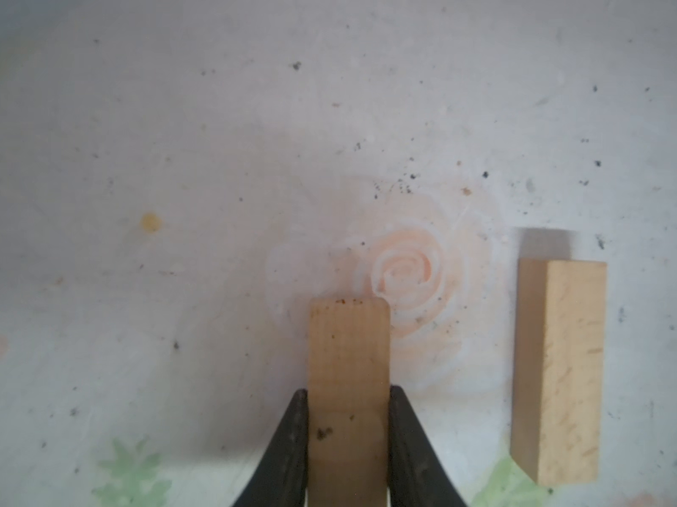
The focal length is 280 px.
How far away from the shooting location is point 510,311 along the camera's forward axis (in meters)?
0.110

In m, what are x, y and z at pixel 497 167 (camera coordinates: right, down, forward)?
(0.062, -0.032, 0.108)

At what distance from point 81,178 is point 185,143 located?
33mm

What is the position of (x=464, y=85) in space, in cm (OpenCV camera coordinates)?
(4.8, -6.0, 10.5)

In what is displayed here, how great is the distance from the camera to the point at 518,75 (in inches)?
4.24

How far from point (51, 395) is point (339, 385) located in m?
0.091

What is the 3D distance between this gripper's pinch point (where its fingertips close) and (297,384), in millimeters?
19

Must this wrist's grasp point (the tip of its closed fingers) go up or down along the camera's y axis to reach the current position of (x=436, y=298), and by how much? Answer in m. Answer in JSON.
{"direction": "up", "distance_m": 0.032}

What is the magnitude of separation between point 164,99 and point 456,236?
111 mm

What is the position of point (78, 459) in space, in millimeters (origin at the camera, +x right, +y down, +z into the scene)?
(-82, 61, 96)

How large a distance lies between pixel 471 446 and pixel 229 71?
0.155 m

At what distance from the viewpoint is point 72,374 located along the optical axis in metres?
0.095

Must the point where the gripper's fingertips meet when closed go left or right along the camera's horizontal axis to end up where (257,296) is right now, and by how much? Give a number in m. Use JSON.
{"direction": "left", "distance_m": 0.031}

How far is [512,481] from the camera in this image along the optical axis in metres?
0.113

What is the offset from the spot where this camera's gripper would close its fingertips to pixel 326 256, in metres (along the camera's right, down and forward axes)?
(-0.007, -0.047, 0.007)

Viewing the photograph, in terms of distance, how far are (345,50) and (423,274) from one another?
3.19 inches

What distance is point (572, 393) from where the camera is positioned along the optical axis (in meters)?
0.099

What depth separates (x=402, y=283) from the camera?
0.346 feet

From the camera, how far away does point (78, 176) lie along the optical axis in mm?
93

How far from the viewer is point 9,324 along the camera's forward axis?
3.64 inches

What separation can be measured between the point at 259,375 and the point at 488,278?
9.1cm

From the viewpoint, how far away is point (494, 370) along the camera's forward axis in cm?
11.0
